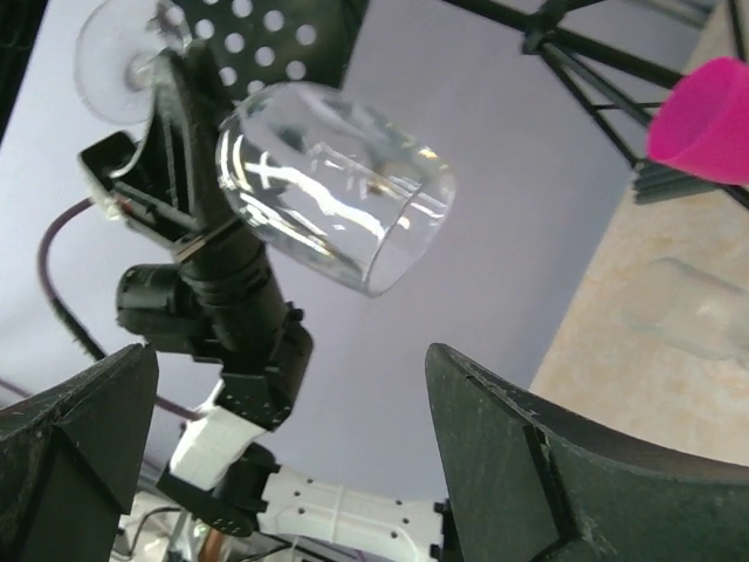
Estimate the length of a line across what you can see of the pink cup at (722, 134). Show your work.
Actual size ~ 9.3 cm
Edge pixels: (722, 57), (722, 183)
Size in pixels = 183 - 57 = 126 px
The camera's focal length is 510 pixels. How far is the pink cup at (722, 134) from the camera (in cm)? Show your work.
Depth = focal length * actual size / size in pixels = 510 * 9.3 / 126 = 37.6 cm
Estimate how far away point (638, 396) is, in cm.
54.8
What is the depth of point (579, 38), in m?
0.537
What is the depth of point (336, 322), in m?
0.829
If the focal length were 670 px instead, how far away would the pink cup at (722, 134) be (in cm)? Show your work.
Depth = focal length * actual size / size in pixels = 670 * 9.3 / 126 = 49.5 cm
